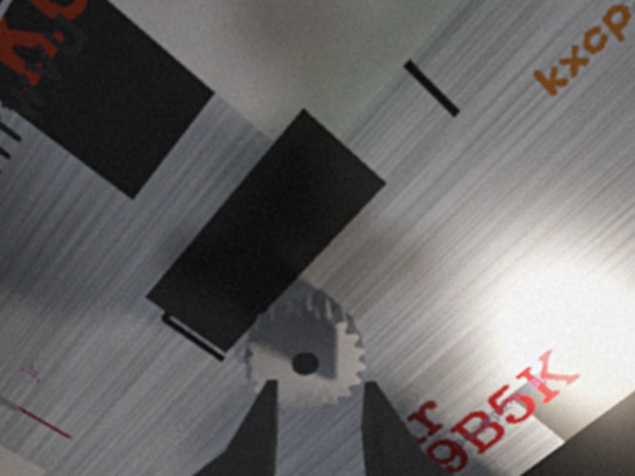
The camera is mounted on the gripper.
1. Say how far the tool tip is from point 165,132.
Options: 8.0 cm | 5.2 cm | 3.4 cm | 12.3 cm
8.0 cm
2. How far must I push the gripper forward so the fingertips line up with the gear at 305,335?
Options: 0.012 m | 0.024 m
0.012 m
